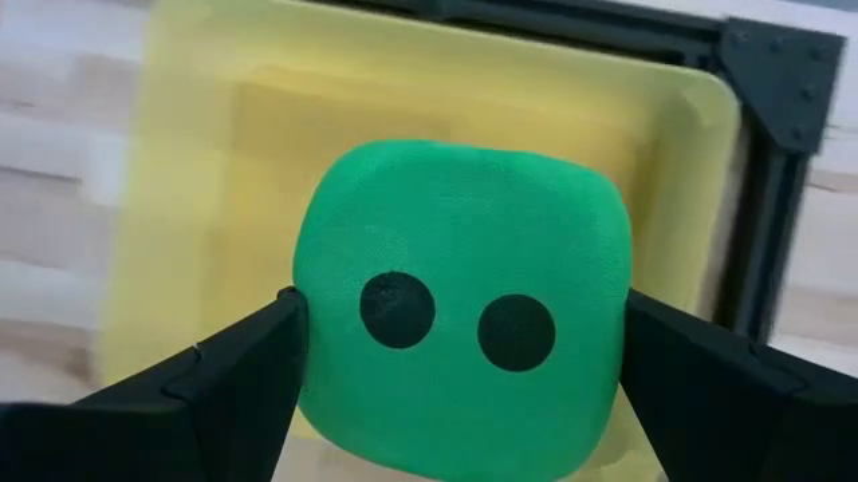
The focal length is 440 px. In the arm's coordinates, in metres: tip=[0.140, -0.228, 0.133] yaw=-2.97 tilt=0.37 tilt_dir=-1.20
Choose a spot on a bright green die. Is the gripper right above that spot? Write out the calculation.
Bright green die: pixel (461, 311)
Going straight down, the gripper lands at: (469, 314)
Offset right in the image ≈ -0.002 m
Offset up in the image ≈ 0.002 m
Image right, in the arm's axes = (cos(yaw), sin(yaw)) = (cos(-2.97), sin(-2.97)) = (-0.985, -0.171)
Image up, in the arm's axes = (-sin(yaw), cos(yaw)) = (0.171, -0.985)
Move = offset right * image right + offset up * image up = -0.002 * (-0.985, -0.171) + 0.002 * (0.171, -0.985) = (0.002, -0.002) m
Target = tip + move = (0.140, -0.228) + (0.002, -0.002) = (0.142, -0.230) m
Length of the move = sqrt(0.002^2 + (-0.002)^2) = 0.003 m
Lined up (within 0.02 m)? 0.003 < 0.02, so yes
